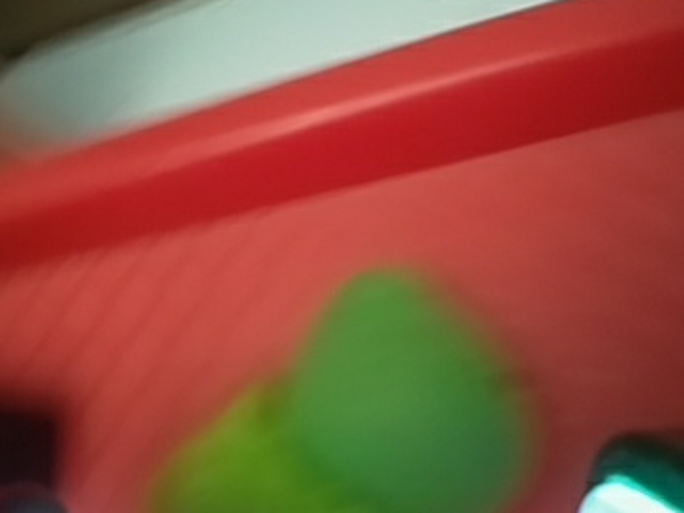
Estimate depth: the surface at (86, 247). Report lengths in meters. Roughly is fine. around 0.13 meters
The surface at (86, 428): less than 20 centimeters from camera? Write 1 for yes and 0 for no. 1
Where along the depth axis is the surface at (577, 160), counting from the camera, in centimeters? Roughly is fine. around 12 centimeters
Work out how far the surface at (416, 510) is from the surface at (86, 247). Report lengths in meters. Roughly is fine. around 0.08 meters
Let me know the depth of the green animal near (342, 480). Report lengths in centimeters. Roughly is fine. around 11 centimeters
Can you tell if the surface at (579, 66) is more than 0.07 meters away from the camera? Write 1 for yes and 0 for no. 1
